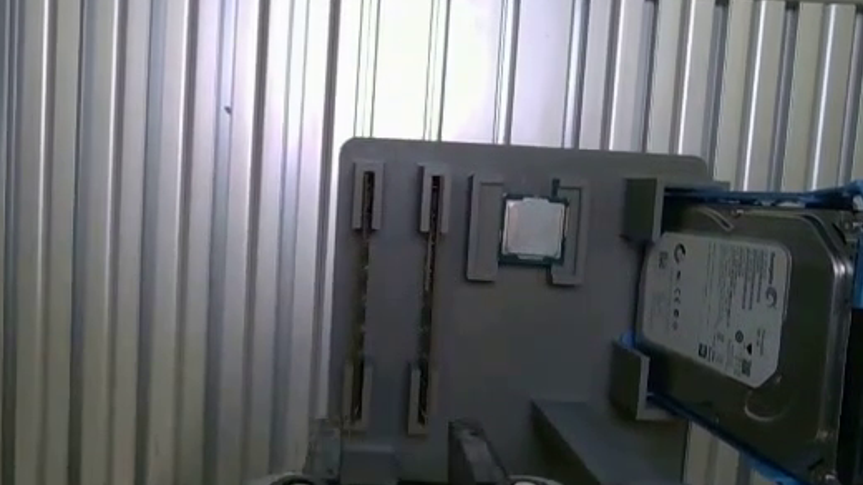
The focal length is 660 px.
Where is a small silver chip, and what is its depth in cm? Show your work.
Position in the image: (535, 221)
Opposite edges: (530, 260), (536, 197)
Span in pixels = sqrt((536 - 530)^2 + (260 - 197)^2) = 63 px
True span: about 3.4 cm
Distance from the camera = focal length * true span / span in pixels = 660 * 3.4 / 63 = 35.6 cm
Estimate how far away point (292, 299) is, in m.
0.376
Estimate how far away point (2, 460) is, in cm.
38.3
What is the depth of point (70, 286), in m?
0.374
